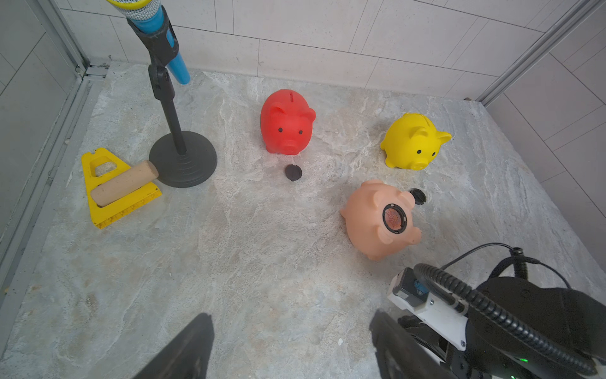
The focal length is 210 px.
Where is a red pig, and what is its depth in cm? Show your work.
Location: (287, 113)
Edges: (260, 118), (312, 125)
Size in the image = √((312 - 260)² + (125 - 118)²) = 52 px
Physical size ≈ 9.5 cm
Depth = focal length × physical size / size in the image = 210 × 9.5 / 52 = 38.4 cm
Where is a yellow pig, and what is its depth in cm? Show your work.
Location: (413, 141)
Edges: (391, 126), (431, 161)
Size in the image = √((431 - 391)² + (161 - 126)²) = 53 px
Physical size ≈ 10.9 cm
Depth = focal length × physical size / size in the image = 210 × 10.9 / 53 = 43.2 cm
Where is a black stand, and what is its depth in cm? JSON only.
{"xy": [181, 154], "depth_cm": 36.7}
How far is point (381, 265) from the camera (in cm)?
37.4
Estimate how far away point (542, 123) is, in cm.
62.1
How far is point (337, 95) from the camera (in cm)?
56.3
